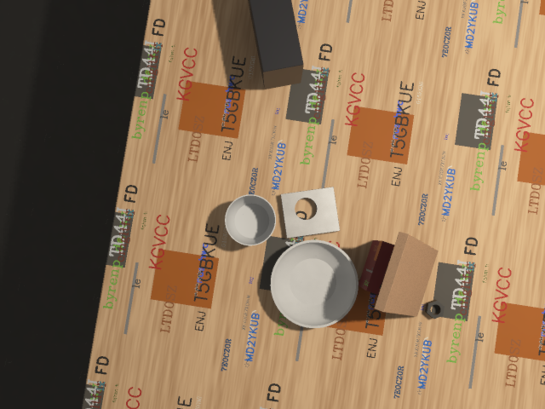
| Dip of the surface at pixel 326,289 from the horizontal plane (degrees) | 0 |
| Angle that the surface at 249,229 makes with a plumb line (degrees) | 90 |
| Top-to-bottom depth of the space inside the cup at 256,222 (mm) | 50 |
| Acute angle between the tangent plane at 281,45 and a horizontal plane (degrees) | 0 |
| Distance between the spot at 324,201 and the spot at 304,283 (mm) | 136 |
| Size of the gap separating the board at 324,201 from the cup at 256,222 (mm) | 18 |
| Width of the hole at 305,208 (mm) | 36 |
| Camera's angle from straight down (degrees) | 3 |
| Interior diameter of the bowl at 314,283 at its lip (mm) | 128 |
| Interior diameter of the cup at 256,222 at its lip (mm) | 75 |
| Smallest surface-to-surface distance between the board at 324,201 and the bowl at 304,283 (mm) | 14 |
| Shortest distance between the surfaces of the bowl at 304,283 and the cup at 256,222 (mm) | 33 |
